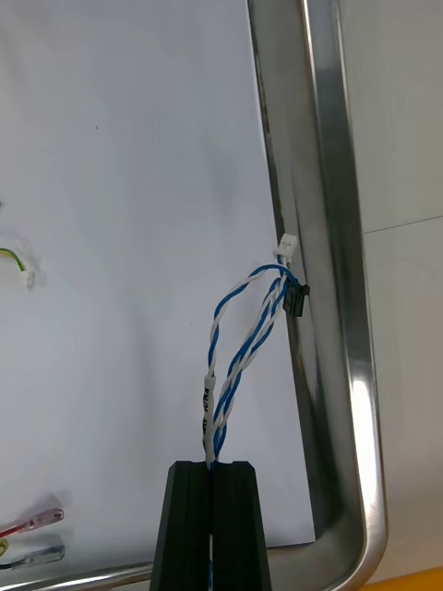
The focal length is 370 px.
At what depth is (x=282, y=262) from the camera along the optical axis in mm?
152

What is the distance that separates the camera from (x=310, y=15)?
11.0 centimetres

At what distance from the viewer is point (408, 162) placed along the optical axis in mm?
153

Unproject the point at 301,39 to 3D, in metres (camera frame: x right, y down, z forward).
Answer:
(0.027, -0.080, 0.112)

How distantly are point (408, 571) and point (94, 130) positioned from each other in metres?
0.279

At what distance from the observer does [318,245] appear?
0.133 m

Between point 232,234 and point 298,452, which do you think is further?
point 298,452

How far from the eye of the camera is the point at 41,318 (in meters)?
0.152

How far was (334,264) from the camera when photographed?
128 mm

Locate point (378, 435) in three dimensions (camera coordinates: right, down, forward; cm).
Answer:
(6.6, 5.6, 14.4)

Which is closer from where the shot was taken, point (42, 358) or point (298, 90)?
point (298, 90)

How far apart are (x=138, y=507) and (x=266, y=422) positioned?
0.075m

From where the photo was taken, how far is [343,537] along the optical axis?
0.544ft

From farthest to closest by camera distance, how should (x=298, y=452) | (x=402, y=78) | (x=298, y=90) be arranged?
(x=298, y=452), (x=402, y=78), (x=298, y=90)

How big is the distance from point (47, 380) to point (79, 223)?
2.74 inches

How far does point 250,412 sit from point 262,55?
0.480 feet

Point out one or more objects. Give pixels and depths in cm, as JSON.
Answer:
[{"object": "metal tray", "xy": [344, 277], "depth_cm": 12.9}]

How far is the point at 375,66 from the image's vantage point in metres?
0.143
